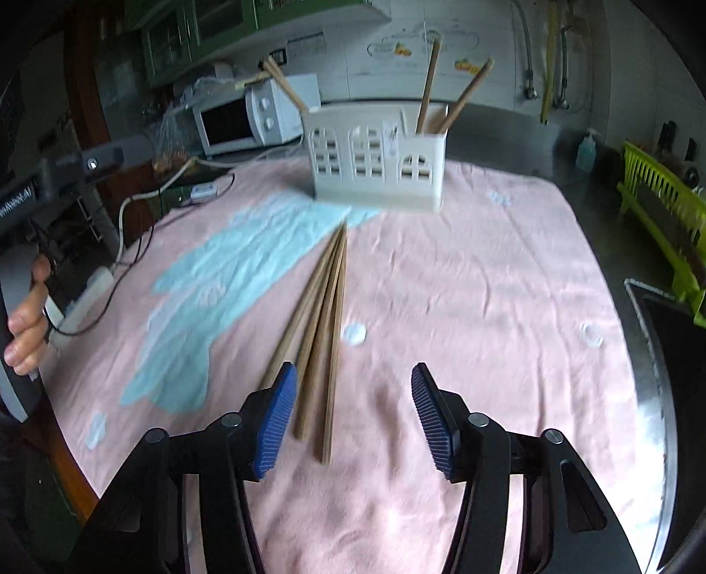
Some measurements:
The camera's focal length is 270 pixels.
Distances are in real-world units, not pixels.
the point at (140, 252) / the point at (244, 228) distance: 23.1 cm
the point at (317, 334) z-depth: 22.3 cm
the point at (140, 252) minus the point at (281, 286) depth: 10.9 cm
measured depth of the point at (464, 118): 79.4 cm
